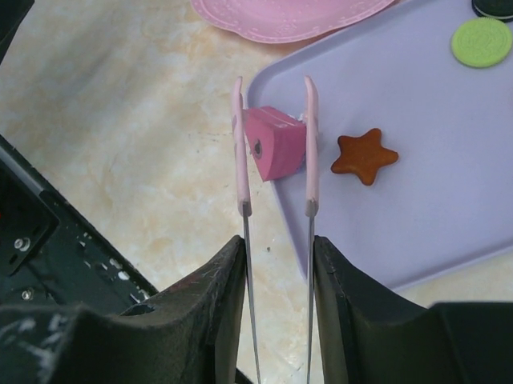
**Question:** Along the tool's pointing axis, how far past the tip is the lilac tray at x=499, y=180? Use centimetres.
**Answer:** 8.7

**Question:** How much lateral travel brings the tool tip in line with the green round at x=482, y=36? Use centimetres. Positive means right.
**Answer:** 15.8

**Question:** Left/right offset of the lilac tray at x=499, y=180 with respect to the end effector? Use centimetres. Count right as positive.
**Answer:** 15.5

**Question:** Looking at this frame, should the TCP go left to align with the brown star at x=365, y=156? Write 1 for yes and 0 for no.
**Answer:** 0

